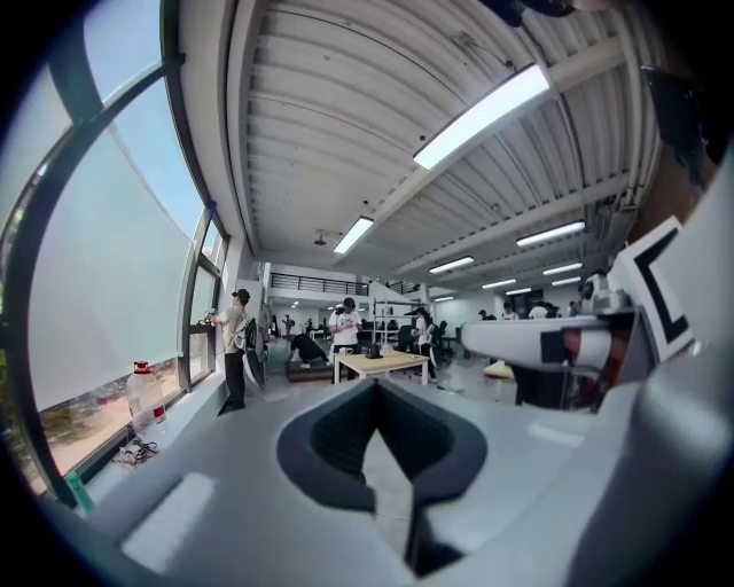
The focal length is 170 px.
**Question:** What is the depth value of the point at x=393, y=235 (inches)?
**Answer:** Estimated at 125.7 inches.

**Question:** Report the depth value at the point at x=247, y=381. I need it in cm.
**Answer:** The point at x=247, y=381 sits about 212.5 centimetres away.

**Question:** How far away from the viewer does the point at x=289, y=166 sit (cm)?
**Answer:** Its depth is about 155.7 centimetres.

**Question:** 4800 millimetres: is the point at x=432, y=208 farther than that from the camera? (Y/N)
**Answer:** N.

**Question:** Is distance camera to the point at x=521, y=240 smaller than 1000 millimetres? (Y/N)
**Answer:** N.

